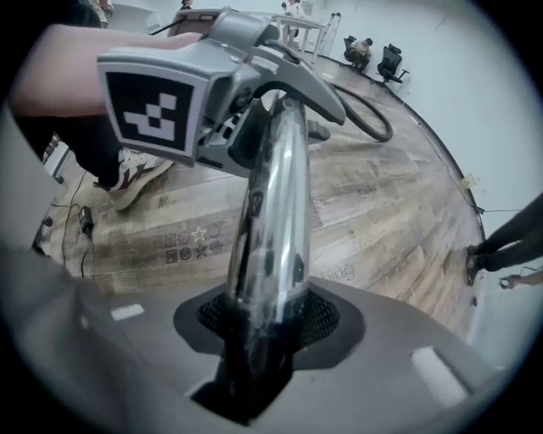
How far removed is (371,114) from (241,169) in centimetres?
120.9

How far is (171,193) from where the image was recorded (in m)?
0.308

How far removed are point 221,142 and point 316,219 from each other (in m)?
0.294

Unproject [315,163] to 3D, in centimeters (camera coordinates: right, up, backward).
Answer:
(14.5, 16.0, -39.3)

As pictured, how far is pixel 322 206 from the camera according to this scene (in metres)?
0.336

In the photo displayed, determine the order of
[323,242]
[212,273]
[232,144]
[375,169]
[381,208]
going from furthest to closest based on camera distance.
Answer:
[375,169], [381,208], [323,242], [212,273], [232,144]

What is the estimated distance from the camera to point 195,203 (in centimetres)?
30.5

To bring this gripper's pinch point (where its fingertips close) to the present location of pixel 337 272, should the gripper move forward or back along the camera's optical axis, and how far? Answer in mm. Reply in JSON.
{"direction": "forward", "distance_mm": 168}

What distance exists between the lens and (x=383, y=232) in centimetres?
32.6

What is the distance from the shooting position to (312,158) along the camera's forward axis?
15.75 inches

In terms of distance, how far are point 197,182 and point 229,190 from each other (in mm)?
100

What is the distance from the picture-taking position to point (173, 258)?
0.248m

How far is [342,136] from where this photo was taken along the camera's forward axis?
477 mm

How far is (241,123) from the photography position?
8.5 centimetres

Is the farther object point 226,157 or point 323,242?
point 323,242

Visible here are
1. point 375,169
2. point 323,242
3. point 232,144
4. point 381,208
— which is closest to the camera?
point 232,144

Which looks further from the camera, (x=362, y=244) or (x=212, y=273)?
(x=362, y=244)

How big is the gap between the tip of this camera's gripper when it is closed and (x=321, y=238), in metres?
0.236

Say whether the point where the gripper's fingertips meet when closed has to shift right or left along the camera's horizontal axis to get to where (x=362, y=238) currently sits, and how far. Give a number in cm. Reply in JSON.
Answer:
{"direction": "right", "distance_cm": 26.5}

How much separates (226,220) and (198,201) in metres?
0.096

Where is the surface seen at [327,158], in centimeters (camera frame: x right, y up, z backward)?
(19.9, 18.5, -40.8)

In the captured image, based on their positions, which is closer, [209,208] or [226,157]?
[226,157]

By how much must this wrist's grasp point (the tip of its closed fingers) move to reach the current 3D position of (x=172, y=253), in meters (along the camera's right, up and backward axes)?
(-0.222, -0.045, -0.145)

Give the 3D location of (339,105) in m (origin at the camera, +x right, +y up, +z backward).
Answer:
(0.068, 0.105, -0.096)

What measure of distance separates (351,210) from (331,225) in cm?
9.1

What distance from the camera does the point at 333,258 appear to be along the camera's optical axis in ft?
0.940

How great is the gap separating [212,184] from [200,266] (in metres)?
0.211
